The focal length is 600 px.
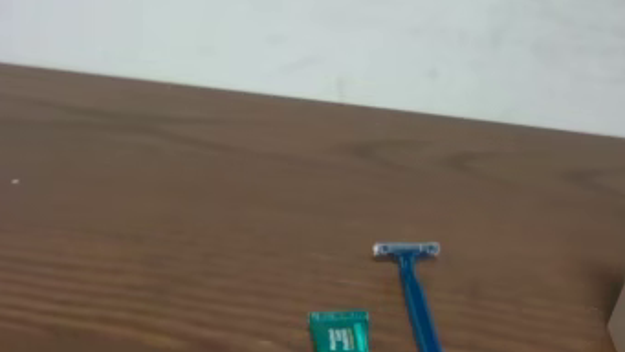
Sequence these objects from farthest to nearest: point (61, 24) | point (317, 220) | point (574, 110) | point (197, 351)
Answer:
point (61, 24) > point (574, 110) > point (317, 220) > point (197, 351)

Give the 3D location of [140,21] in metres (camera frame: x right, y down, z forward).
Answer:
(-0.163, -0.150, 0.619)

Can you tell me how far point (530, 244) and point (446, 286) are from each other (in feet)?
0.29

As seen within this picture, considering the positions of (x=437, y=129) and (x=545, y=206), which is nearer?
(x=545, y=206)

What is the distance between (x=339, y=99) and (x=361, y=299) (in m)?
0.30

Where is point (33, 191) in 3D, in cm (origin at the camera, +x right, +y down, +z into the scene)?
(-19.5, 1.2, 46.0)

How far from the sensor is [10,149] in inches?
20.18

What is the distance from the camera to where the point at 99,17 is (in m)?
0.62

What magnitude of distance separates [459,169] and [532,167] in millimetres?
72

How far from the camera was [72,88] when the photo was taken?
62.3cm

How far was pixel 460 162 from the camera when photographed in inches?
20.66

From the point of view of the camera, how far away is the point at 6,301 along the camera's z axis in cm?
36.0

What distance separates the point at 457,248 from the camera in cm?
41.0

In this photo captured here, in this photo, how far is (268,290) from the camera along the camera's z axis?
0.37 meters

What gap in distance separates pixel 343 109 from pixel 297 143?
9.5 cm

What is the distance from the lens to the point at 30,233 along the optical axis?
16.36 inches

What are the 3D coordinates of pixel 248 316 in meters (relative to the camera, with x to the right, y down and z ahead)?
(-0.035, 0.081, 0.349)

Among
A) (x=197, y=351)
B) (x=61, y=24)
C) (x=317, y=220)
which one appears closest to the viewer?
(x=197, y=351)

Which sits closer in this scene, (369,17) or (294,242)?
(294,242)

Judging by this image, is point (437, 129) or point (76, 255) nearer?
point (76, 255)

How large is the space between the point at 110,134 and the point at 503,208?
1.103ft

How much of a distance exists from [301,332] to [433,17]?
351 mm

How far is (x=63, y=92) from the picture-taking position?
2.013 feet
